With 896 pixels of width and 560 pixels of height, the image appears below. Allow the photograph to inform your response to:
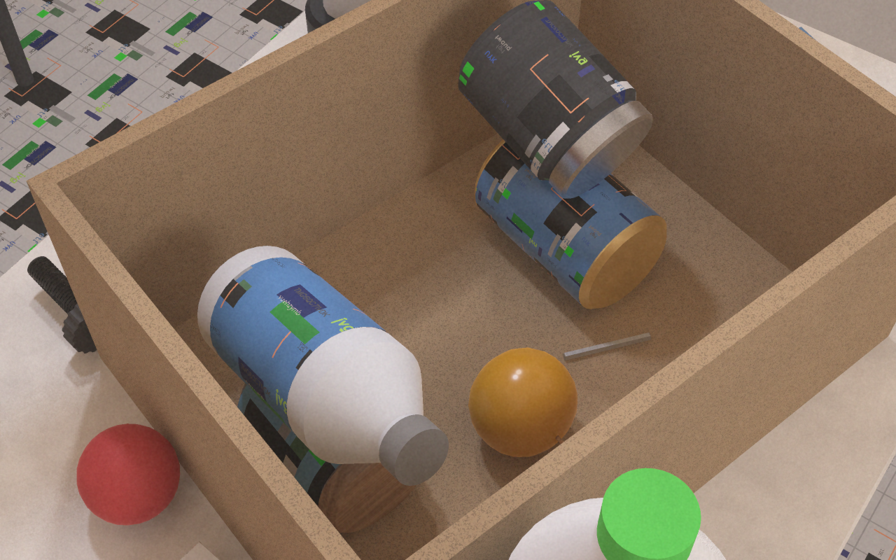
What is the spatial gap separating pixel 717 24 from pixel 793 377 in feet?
0.714

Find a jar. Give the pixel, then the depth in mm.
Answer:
(553, 97), 698 mm

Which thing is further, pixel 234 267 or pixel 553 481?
pixel 234 267

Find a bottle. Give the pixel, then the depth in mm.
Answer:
(320, 364), 574 mm

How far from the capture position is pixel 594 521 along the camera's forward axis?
40.1 cm

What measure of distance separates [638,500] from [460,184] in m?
0.502

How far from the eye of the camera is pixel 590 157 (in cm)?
69.5

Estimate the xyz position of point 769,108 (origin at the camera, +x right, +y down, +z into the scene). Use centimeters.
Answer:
(19.5, -10.4, 74.5)

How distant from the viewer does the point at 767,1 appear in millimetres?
1357

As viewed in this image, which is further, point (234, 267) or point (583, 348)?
point (583, 348)

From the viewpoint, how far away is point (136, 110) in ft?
6.490

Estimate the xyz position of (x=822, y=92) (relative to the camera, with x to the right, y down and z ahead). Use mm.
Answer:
(214, -107, 701)

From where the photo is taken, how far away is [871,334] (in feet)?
2.462

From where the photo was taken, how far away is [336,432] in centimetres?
57.0

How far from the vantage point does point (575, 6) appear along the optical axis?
2.768ft

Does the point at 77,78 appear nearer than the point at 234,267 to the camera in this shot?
No

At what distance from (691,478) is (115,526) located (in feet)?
1.083

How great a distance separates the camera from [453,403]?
2.466 ft

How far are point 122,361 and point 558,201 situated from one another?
0.276 metres
